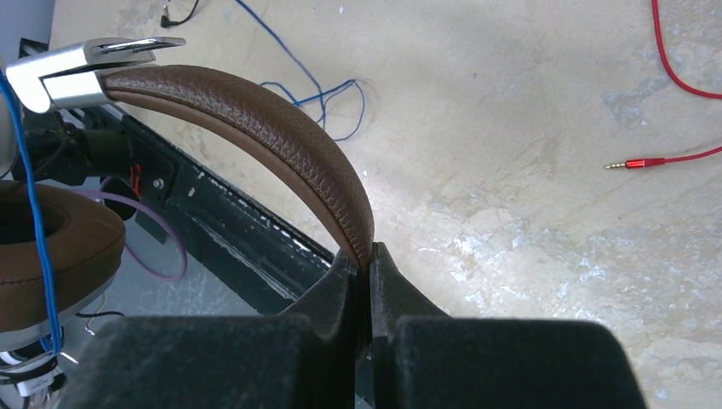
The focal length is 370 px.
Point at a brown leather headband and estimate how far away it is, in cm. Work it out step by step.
Pixel: (197, 94)
Endpoints: (152, 67), (372, 219)
Span in pixels = √((372 − 152)² + (219 − 67)²) = 267 px
True span ≈ 7.8 cm
Depth = focal length × true span / span in pixels = 370 × 7.8 / 267 = 10.8 cm
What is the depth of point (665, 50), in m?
0.270
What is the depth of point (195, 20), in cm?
45.1
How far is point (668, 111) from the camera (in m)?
0.274
